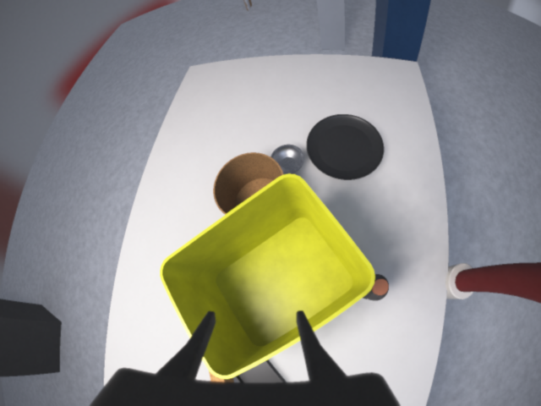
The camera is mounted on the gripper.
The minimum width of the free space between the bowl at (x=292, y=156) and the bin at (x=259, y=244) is 110 millimeters.
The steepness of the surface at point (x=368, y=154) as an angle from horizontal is 2°.
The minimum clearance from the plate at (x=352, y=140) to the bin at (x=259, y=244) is 118 millimeters.
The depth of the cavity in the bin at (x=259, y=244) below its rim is 231 millimeters.
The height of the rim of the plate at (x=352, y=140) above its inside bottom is 13 millimeters.
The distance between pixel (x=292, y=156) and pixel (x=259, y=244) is 258 millimeters.
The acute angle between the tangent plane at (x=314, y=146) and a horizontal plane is 20°.
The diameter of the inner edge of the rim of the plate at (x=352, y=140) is 211 millimeters.
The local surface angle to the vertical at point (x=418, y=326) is 90°.
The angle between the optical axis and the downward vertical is 23°.
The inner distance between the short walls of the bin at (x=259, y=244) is 284 millimeters.
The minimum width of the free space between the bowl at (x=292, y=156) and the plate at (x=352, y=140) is 13 millimeters.
